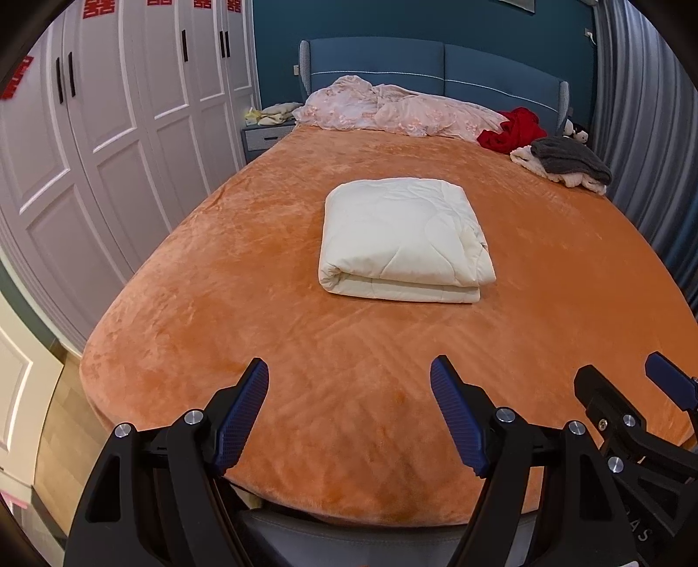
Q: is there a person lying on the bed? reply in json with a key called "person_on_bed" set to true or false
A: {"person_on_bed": false}
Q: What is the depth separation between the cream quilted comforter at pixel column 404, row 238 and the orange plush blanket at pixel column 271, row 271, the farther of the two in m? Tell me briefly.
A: That's about 0.098 metres.
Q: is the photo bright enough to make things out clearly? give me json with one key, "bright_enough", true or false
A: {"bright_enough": true}
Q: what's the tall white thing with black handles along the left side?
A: a wardrobe
